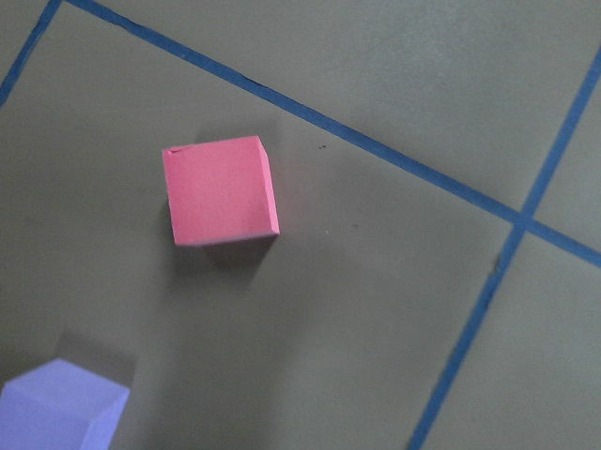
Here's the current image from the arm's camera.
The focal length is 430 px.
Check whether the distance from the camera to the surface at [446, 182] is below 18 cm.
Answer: no
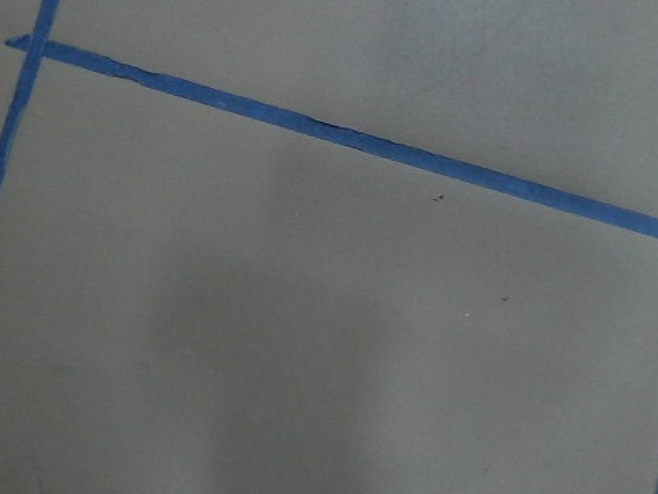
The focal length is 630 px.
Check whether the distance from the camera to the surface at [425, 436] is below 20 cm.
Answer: no
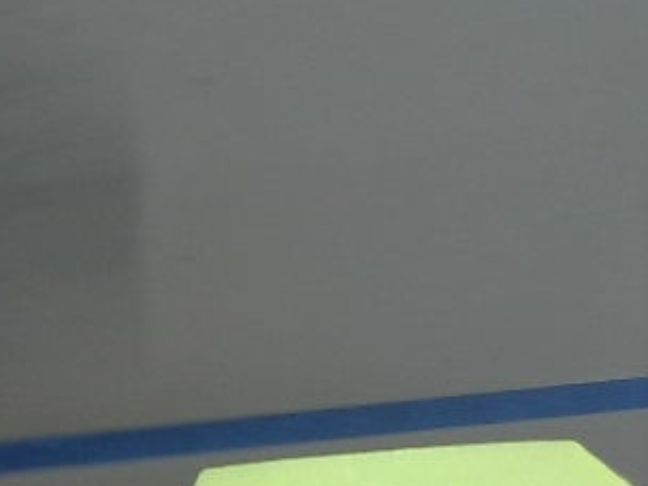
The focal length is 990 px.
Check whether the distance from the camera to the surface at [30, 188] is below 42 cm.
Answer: yes
